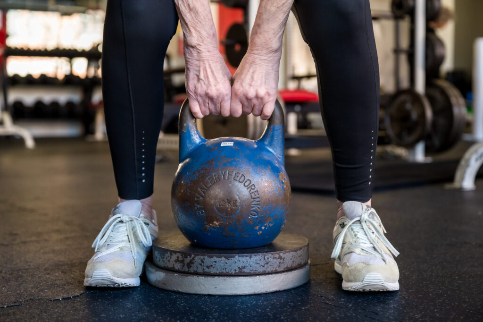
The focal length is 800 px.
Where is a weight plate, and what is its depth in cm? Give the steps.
Position in the image: (226, 282)
Edges: (148, 281), (307, 281)
Apparent span = 307 - 148 = 159 px
True span ≈ 27.3 cm
Distance = focal length · true span / apparent span = 800 · 27.3 / 159 = 137.4 cm
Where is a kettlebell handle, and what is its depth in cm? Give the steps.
Position in the image: (196, 139)
Edges: (179, 132), (283, 132)
Apparent span = 283 - 179 = 104 px
True span ≈ 18.8 cm
Distance = focal length · true span / apparent span = 800 · 18.8 / 104 = 144.6 cm
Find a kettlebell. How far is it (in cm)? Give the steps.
Position in the image: (230, 186)
Edges: (230, 137), (232, 247)
Apparent span = √((232 - 230)² + (247 - 137)²) = 110 px
True span ≈ 19.0 cm
Distance = focal length · true span / apparent span = 800 · 19.0 / 110 = 138.2 cm
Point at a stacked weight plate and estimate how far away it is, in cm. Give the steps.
Position in the image: (228, 266)
Edges: (145, 267), (309, 266)
Apparent span = √((309 - 145)² + (267 - 266)²) = 164 px
True span ≈ 28.2 cm
Distance = focal length · true span / apparent span = 800 · 28.2 / 164 = 137.6 cm
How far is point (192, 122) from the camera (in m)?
1.44
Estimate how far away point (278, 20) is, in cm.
139.1
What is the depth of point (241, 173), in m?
1.35
